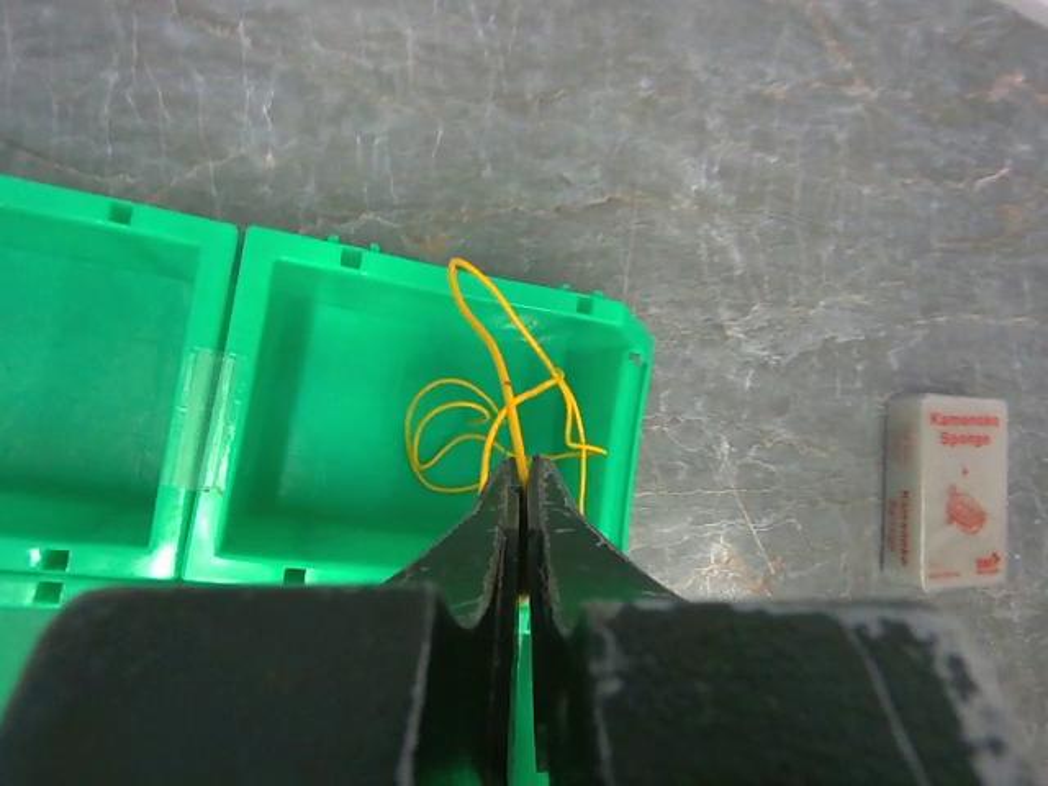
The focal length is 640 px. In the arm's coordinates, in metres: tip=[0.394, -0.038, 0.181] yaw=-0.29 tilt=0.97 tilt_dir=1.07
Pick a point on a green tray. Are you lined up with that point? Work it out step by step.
Green tray: pixel (115, 287)
Going straight down, the gripper lands at: (429, 459)
Gap right in the picture: about -0.132 m
Gap up in the picture: about 0.074 m
Picture right, in the arm's axes = (cos(yaw), sin(yaw)) = (cos(-0.29), sin(-0.29)) = (0.958, -0.286)
Picture up, in the arm's axes = (-sin(yaw), cos(yaw)) = (0.286, 0.958)
Move = gap right * picture right + gap up * picture up = -0.132 * (0.958, -0.286) + 0.074 * (0.286, 0.958) = (-0.105, 0.109) m
New position = tip + move = (0.394, -0.038) + (-0.105, 0.109) = (0.289, 0.071) m
Length of the move = sqrt((-0.105)^2 + 0.109^2) = 0.151 m
Lined up (within 0.02 m)? 0.151 >= 0.02, so no
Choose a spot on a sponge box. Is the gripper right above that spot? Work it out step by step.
Sponge box: pixel (944, 441)
Going straight down, the gripper lands at: (429, 459)
Gap right in the picture: about 0.291 m
Gap up in the picture: about 0.005 m
Picture right, in the arm's axes = (cos(yaw), sin(yaw)) = (cos(-0.29), sin(-0.29)) = (0.958, -0.286)
Picture up, in the arm's axes = (-sin(yaw), cos(yaw)) = (0.286, 0.958)
Move = gap right * picture right + gap up * picture up = 0.291 * (0.958, -0.286) + 0.005 * (0.286, 0.958) = (0.280, -0.078) m
New position = tip + move = (0.394, -0.038) + (0.280, -0.078) = (0.674, -0.116) m
Length of the move = sqrt(0.280^2 + (-0.078)^2) = 0.291 m
Lined up (within 0.02 m)? 0.291 >= 0.02, so no
